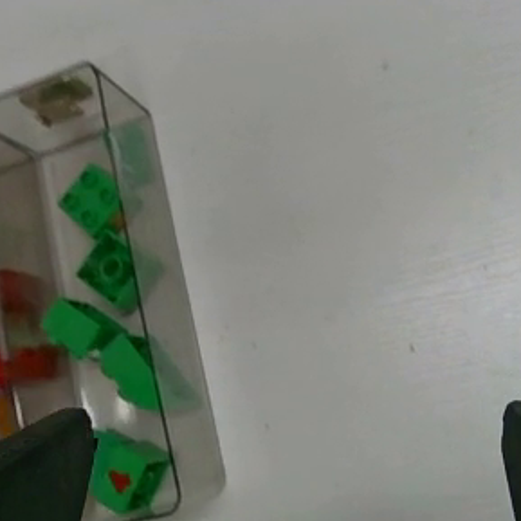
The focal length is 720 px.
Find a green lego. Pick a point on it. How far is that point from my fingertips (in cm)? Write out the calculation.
Where the fingertips would meet: at (295, 420), depth ≈ 14.9 cm
Green lego: at (130, 467), depth ≈ 36.1 cm
Forward = object depth − fingertip depth = 36.1 − 14.9 = 21.2 cm
Right of the fingertips ≈ -9.1 cm
Down from the fingertips ≈ 5.2 cm
Distance = √(forward² + right² + down²) = √(21.2² + (-9.1)² + 5.2²) = 23.6 cm
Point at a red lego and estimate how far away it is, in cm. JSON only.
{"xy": [18, 287], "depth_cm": 38.0}
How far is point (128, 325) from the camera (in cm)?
40.3
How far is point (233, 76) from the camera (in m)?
0.404
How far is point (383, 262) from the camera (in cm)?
37.4
